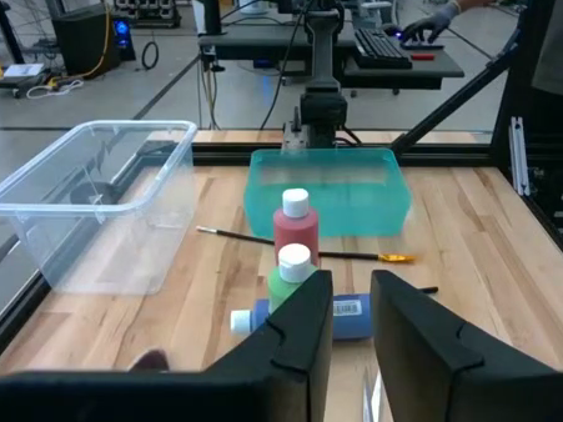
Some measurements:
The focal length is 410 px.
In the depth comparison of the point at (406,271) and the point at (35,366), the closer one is the point at (35,366).
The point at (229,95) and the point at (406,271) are 333.8 cm apart.
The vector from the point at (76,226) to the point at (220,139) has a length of 50.3 cm.
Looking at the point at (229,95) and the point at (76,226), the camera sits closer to the point at (76,226).
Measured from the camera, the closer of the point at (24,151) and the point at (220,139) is the point at (220,139).
